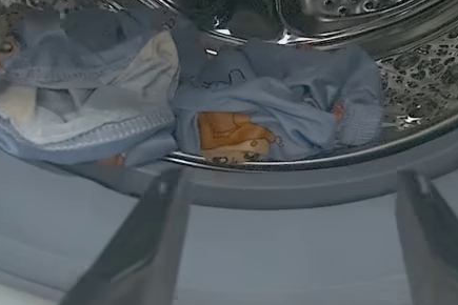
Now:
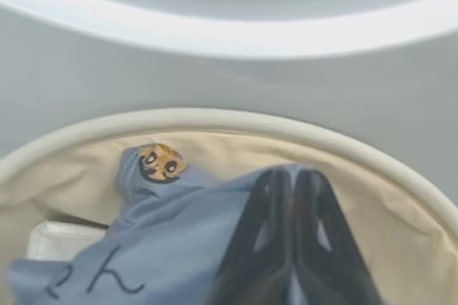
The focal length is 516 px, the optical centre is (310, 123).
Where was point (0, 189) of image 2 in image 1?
out of view
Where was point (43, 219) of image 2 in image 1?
out of view
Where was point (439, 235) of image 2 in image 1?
out of view
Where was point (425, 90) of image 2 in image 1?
out of view
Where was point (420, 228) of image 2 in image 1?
out of view
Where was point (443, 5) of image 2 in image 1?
out of view
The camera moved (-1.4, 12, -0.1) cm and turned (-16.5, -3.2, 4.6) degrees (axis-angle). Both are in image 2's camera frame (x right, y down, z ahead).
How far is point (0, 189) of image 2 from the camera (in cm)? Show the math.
Match in image 1: out of view, so can't triangulate
Estimated depth ≈ 26.6 cm
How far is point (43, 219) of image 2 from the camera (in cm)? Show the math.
Match in image 1: out of view, so can't triangulate
Estimated depth ≈ 32.1 cm
